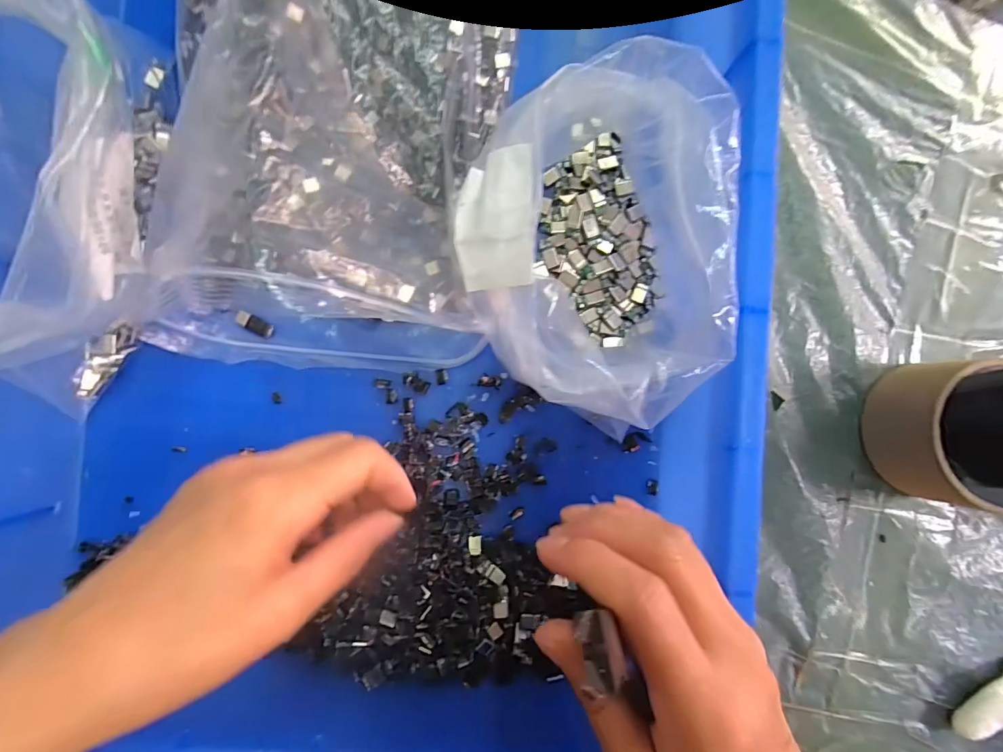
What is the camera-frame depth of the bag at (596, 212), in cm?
22.7
